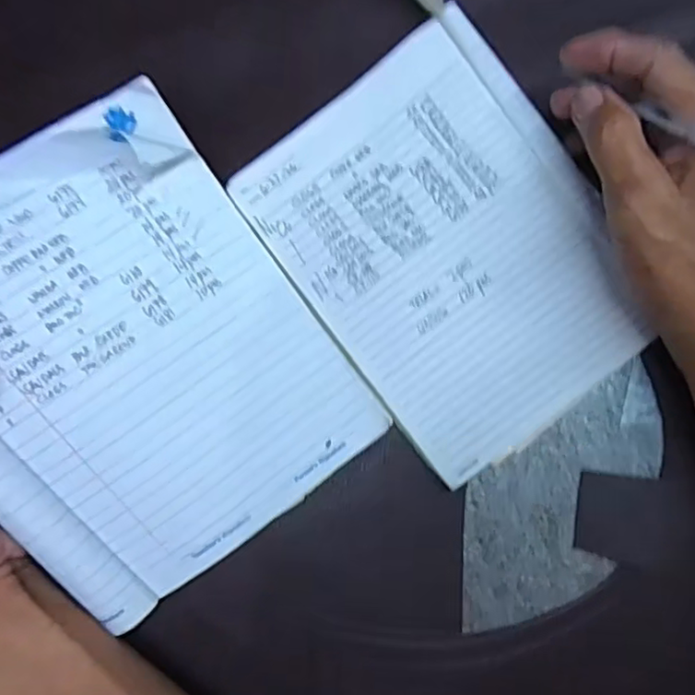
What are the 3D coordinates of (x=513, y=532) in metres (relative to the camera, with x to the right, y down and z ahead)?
(0.091, 0.101, 0.321)

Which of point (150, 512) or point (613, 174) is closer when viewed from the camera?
point (613, 174)

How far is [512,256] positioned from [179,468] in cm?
20.3

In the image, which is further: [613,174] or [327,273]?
[327,273]

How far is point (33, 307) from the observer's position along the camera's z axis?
0.294m

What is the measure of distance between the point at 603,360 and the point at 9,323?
0.286 m

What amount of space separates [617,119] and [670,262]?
0.212 ft

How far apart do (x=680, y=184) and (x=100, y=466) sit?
0.292 meters

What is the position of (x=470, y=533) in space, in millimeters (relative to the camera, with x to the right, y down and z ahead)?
(67, 102, 323)

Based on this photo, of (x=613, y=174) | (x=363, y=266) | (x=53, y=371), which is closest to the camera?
(x=613, y=174)

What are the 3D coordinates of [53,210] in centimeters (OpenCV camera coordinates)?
(-13.3, -6.1, 29.7)

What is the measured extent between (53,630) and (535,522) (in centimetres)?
24.7

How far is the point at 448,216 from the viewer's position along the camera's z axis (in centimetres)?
32.4

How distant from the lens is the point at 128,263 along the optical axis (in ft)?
1.005

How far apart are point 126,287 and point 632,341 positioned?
0.253 meters

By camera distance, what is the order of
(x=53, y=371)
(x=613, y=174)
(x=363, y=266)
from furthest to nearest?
(x=363, y=266) → (x=53, y=371) → (x=613, y=174)

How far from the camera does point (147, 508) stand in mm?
312

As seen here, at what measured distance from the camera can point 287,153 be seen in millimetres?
330

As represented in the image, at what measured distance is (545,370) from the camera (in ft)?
1.037

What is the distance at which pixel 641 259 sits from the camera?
259mm

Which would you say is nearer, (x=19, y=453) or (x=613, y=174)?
(x=613, y=174)

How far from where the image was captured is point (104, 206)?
304mm

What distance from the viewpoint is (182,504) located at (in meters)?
0.316
